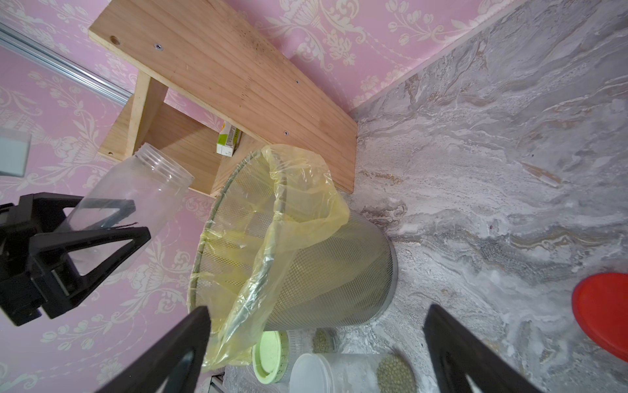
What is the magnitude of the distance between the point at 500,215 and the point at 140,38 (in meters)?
0.530

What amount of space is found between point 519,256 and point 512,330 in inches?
3.26

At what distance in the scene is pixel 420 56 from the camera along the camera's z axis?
51.7cm

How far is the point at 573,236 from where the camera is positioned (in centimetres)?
24.9

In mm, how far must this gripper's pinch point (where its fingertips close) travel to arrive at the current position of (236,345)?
140

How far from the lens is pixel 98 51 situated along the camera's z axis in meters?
0.607

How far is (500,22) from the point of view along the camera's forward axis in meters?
0.403

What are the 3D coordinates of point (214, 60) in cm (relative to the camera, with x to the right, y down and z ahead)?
(-15.9, -19.6, 35.0)

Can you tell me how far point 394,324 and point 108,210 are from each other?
0.409 meters

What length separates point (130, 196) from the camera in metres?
0.228

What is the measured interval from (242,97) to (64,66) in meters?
0.679

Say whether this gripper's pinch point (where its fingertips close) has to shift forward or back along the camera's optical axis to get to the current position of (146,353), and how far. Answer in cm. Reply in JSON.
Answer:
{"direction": "back", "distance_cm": 2.7}

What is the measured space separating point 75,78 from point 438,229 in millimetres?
1025

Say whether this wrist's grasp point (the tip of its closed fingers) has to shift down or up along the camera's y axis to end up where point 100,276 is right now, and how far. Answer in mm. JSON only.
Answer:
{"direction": "down", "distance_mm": 23}

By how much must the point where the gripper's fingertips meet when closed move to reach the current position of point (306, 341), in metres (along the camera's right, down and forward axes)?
(-0.016, 0.235, 0.359)

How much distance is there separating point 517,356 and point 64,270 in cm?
45.9

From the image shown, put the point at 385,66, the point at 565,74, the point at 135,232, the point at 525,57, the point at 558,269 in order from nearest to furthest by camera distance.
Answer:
the point at 135,232, the point at 558,269, the point at 565,74, the point at 525,57, the point at 385,66

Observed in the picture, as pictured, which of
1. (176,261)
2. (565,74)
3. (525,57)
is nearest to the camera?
(565,74)

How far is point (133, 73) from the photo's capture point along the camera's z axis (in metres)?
0.658

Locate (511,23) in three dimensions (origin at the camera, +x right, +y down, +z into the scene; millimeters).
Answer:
(348, -278, 387)

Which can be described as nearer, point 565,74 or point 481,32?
point 565,74

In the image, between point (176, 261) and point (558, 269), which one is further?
point (176, 261)

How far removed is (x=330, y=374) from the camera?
0.221m

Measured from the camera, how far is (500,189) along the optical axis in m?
0.316

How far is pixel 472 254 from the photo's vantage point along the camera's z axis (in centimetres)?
31.3

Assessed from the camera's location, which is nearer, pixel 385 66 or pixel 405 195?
pixel 405 195

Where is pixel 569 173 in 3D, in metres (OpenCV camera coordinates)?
(0.313, -0.022, 0.269)
